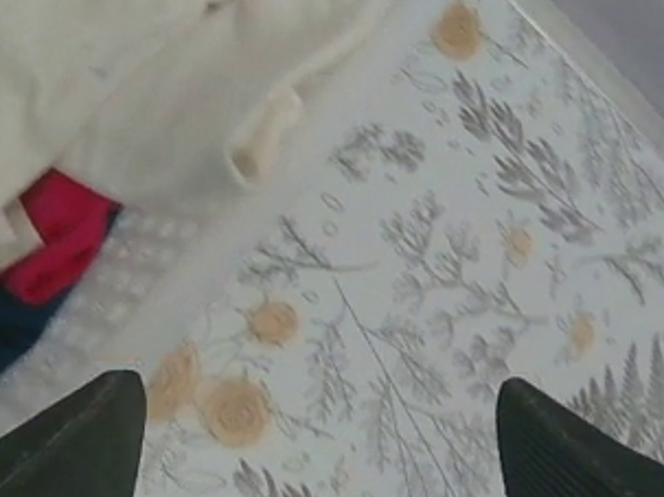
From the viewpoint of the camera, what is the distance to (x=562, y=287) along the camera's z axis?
0.424m

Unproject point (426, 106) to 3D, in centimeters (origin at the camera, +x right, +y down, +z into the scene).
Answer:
(4.3, -6.4, 39.5)

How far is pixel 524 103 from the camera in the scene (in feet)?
1.379

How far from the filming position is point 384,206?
38.1cm

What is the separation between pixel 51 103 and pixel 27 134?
1.2 centimetres

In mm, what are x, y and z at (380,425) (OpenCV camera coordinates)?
(21, 77, 372)

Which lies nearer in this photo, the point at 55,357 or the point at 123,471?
the point at 123,471

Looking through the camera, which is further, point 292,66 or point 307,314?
point 307,314

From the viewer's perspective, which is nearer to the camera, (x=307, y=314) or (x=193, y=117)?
(x=193, y=117)

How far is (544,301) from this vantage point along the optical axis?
41.8 cm

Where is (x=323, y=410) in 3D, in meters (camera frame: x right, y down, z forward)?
(-0.004, 0.069, 0.360)

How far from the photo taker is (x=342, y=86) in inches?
10.11

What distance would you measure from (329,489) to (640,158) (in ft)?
0.785

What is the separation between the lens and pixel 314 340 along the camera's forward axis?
0.361 meters

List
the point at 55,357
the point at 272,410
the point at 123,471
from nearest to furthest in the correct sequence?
1. the point at 123,471
2. the point at 55,357
3. the point at 272,410

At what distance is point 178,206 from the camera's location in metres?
0.251

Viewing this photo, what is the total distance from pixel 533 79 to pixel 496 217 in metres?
0.073

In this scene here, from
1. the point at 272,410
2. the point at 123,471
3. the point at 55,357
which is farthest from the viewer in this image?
the point at 272,410

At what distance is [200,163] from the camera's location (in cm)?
24.6

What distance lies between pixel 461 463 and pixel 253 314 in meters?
0.123

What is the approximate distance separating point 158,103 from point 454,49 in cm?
18.8

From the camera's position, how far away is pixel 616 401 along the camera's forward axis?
0.435 metres

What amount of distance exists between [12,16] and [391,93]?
0.594 ft
